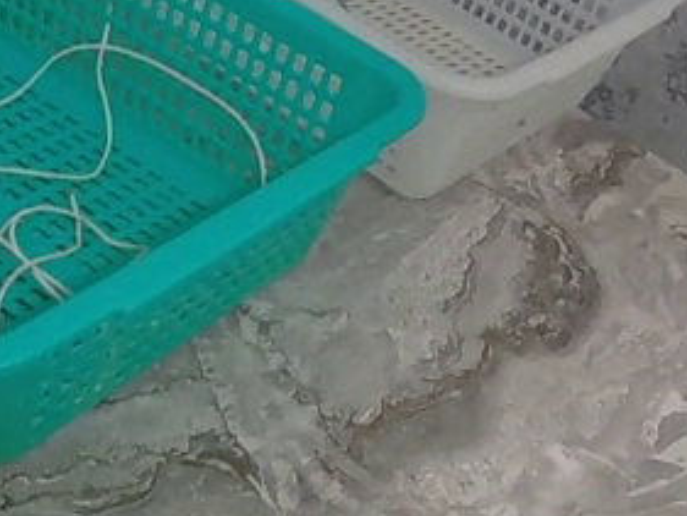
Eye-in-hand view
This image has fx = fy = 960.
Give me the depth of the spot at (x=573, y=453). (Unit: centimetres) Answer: 43.4 cm
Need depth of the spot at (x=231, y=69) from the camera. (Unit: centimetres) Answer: 50.0 cm
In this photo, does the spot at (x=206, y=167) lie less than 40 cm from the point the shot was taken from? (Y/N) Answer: N
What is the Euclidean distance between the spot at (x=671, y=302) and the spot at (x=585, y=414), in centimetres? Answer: 11.5 cm
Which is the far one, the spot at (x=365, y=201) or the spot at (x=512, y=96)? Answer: the spot at (x=365, y=201)
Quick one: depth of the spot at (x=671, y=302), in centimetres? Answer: 53.1 cm
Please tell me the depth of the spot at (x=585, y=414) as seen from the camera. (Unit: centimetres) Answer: 45.4 cm
